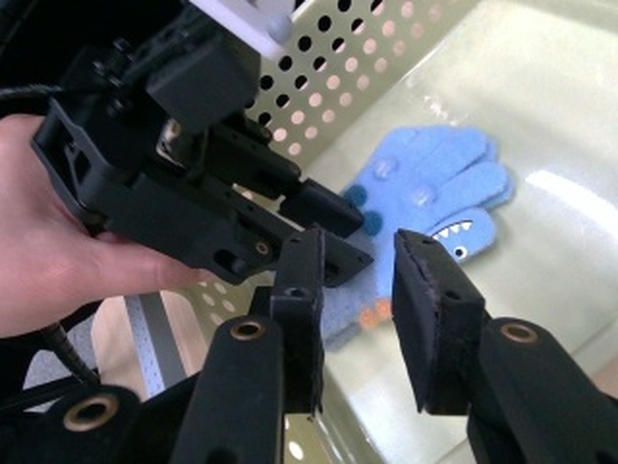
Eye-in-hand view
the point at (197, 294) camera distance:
23.4cm
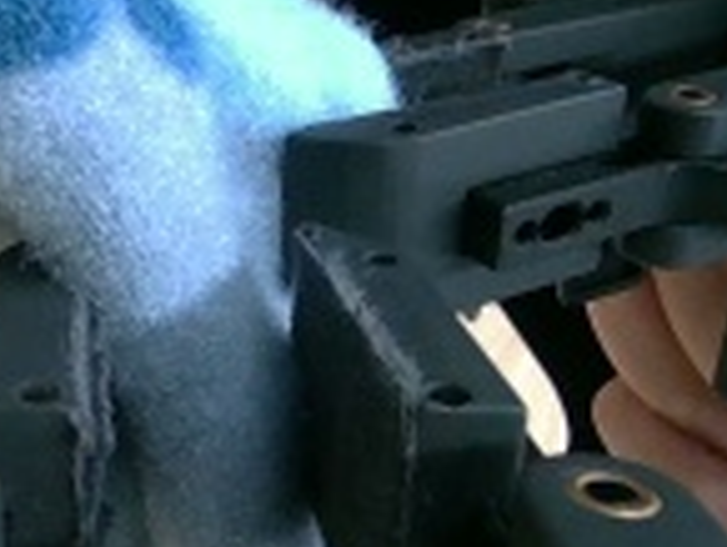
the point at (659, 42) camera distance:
17.2cm
